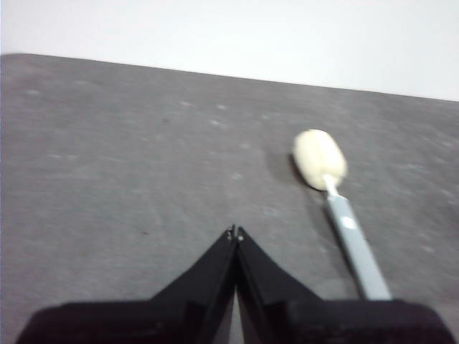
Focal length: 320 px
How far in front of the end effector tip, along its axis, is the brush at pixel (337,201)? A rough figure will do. About 19 cm.
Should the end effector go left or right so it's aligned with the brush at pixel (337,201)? Right.
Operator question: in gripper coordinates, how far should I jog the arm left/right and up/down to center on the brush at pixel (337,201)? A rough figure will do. Right 11 cm, then down 8 cm.
